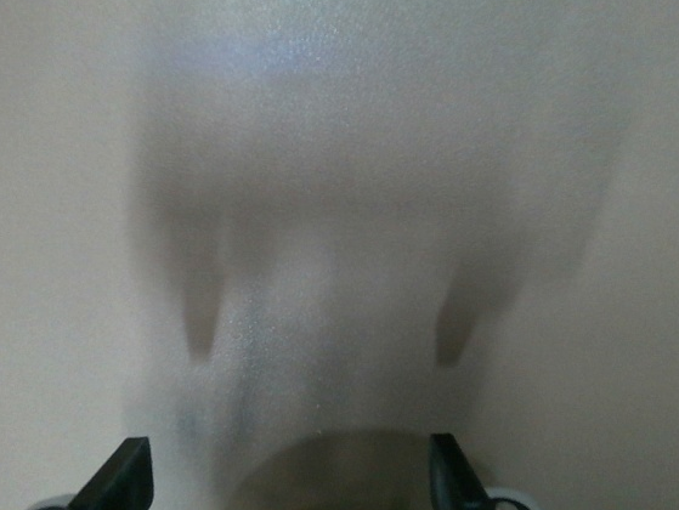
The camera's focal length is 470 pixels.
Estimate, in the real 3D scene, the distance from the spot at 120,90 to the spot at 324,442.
A straight line from the spot at 120,90 to the spot at 324,442 would be 0.147 m long.
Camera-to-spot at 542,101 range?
The spot at 542,101 appears at a camera distance of 0.149 m.
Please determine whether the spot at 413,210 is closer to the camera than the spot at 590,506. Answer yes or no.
Yes
